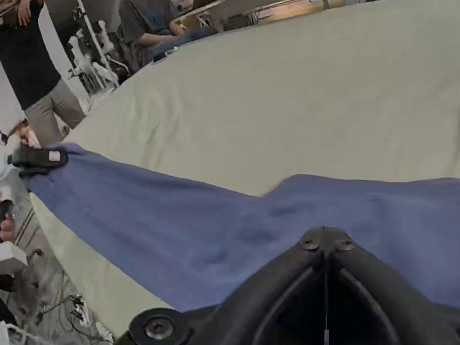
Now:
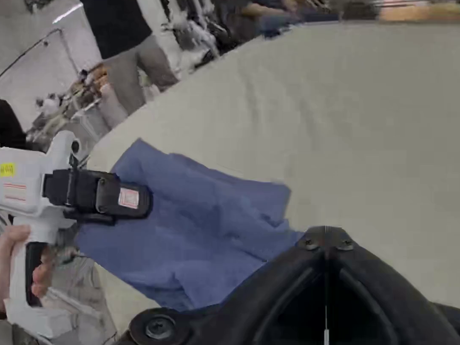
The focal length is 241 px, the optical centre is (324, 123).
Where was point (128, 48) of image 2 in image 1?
[42, 96]
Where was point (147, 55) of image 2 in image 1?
[60, 100]
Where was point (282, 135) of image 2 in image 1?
[155, 117]
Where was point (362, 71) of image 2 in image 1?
[213, 66]
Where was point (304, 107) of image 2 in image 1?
[171, 98]
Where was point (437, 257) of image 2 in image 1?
[219, 142]
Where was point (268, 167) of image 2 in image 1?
[145, 135]
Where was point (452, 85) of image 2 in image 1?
[268, 57]
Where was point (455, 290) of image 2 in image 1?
[225, 155]
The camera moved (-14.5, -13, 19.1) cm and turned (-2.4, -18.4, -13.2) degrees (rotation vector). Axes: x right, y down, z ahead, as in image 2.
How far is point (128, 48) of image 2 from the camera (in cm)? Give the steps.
Same point in image 1: (42, 96)
Lens distortion: too large to triangulate
Depth ≈ 110.0 cm
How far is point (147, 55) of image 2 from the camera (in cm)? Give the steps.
Same point in image 1: (60, 100)
Lens distortion: too large to triangulate
Depth ≈ 123.7 cm
